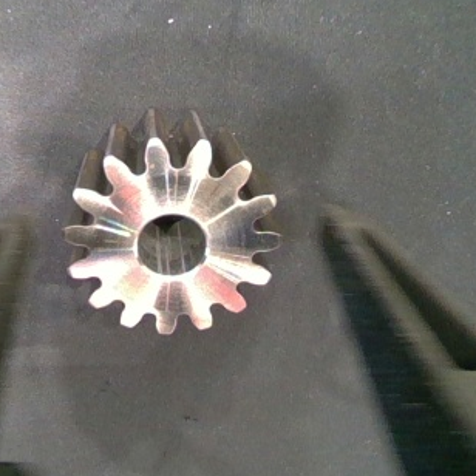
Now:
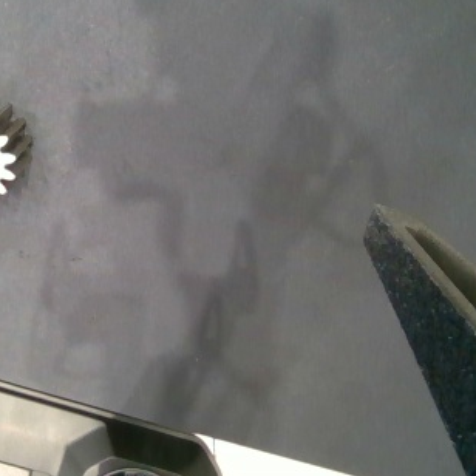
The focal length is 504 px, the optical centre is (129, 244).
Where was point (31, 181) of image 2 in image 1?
hidden
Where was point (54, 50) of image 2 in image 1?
[390, 100]
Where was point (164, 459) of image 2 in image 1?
out of view
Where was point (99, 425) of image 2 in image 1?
out of view
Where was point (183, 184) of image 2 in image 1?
hidden
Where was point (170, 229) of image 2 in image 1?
[363, 421]
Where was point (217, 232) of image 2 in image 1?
hidden
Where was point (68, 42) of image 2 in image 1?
[424, 99]
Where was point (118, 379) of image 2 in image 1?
out of view
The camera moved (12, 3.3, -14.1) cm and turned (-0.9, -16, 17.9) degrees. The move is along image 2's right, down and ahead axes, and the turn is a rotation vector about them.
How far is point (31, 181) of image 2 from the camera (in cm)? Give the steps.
Same point in image 1: hidden, so can't triangulate
Estimated depth ≈ 28.2 cm
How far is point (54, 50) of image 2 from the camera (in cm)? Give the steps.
Same point in image 1: (390, 100)
Lens distortion: small
With the camera's turn undone = (390, 100) rotated by (0.9, 16, -17.9) degrees = (528, -52)
Disparity in x = 528 − 54 = 474 px
Pixels from centre = 528 − 129 = 399 px
Depth = (focal length × move right − pixels from centre × move ahead) ÷ disparity = (504 × 12 − 399 × (-14.1)) ÷ 474 = (6048 − (-5625.9)) ÷ 474 = 11673.9 ÷ 474 = 24.6 cm
